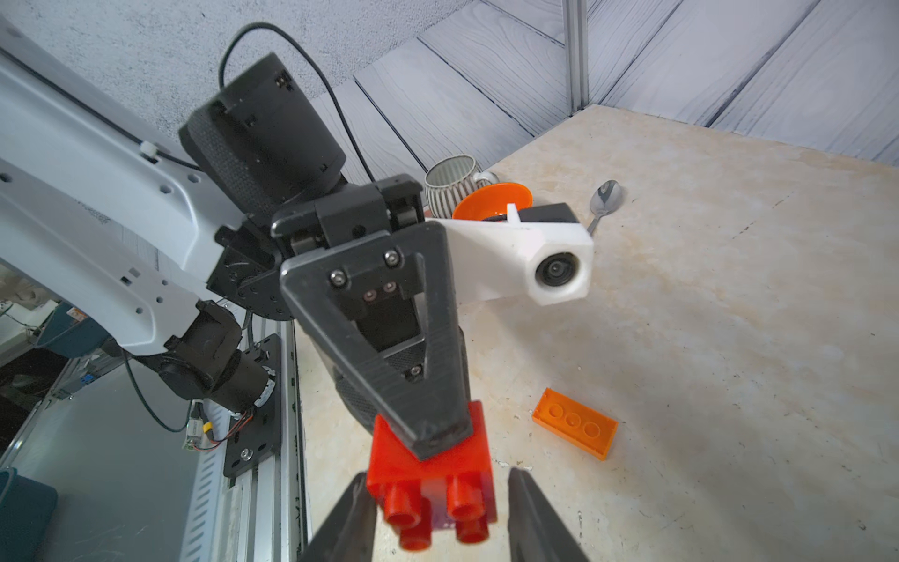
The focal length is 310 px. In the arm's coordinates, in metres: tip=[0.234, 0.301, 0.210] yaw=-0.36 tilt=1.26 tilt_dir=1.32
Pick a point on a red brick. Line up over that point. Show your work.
Red brick: at (430, 466)
Where the gripper would land: (445, 478)
Gap right in the picture ≈ 0.002 m
Gap up in the picture ≈ -0.003 m
Picture right, in the arm's axes = (cos(yaw), sin(yaw)) = (cos(-0.36), sin(-0.36)) = (0.936, -0.352)
Picture up, in the arm's axes = (-sin(yaw), cos(yaw)) = (0.352, 0.936)
Move = gap right × picture right + gap up × picture up = 0.002 × (0.936, -0.352) + (-0.003) × (0.352, 0.936) = (0.001, -0.004) m
Target = tip + move = (0.234, 0.301) + (0.001, -0.004) = (0.235, 0.297) m
Length of the move = √(0.001² + (-0.004)²) = 0.004 m
Lined up already (within 0.02 m)? 0.004 < 0.02, so yes
